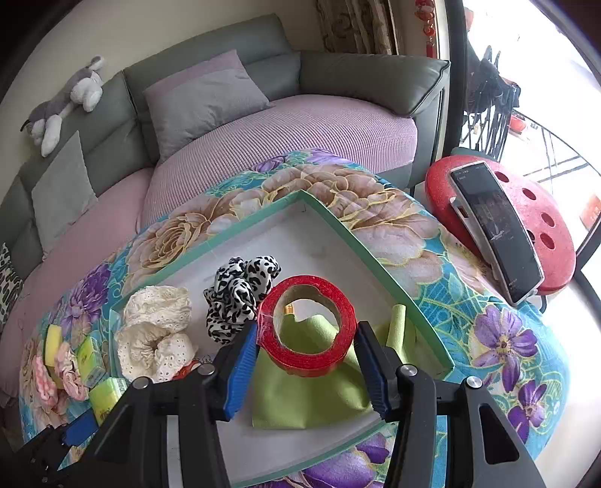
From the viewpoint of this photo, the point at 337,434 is 13.7cm away.
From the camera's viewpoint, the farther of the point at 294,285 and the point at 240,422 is the point at 240,422.
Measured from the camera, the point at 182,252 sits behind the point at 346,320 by 17.6cm.
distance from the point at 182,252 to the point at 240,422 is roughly 23.3cm
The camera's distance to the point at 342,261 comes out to 21.9cm.
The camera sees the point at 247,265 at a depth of 17.7cm.
